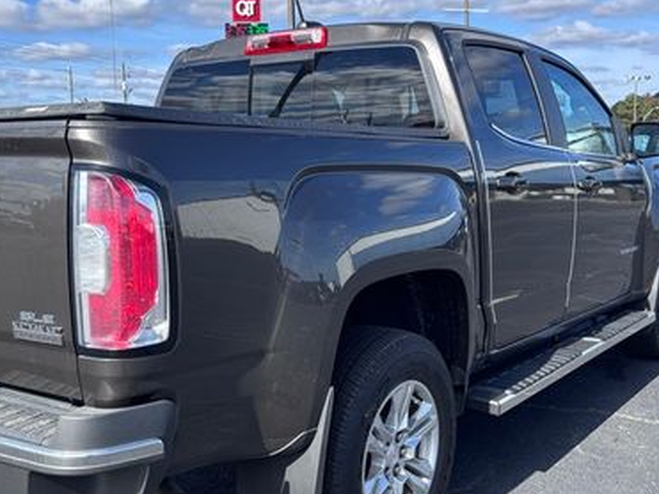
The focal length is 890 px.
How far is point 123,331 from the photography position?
2269 mm

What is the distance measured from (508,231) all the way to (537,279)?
0.42 m

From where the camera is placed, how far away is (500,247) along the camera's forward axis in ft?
12.9

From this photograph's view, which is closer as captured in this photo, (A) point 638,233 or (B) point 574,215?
(B) point 574,215

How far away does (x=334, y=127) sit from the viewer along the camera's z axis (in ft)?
9.79

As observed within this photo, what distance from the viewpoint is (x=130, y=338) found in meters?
2.27

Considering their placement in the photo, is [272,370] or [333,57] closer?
[272,370]

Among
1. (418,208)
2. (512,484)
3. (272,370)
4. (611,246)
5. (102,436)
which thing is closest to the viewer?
(102,436)

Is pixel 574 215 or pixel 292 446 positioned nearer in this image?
pixel 292 446

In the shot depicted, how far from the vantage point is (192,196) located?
2385mm

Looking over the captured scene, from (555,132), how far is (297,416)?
8.72 feet

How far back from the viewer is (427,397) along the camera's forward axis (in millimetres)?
3408

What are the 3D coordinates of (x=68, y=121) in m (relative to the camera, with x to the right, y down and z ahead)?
(-0.69, -0.33, 2.30)

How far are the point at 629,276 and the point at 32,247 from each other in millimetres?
4264

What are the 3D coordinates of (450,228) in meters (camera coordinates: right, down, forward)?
(0.46, -0.07, 3.50)

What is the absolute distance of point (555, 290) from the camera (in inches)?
179

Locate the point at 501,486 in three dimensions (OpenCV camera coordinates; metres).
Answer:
(0.79, 1.10, 4.16)

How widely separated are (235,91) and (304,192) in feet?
6.51

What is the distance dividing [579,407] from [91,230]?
3.88 meters

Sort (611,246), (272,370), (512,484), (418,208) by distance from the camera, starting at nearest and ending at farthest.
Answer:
(272,370) → (418,208) → (512,484) → (611,246)

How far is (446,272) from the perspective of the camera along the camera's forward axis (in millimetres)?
3593

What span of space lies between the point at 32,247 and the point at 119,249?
29cm

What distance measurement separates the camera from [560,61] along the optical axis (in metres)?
5.24
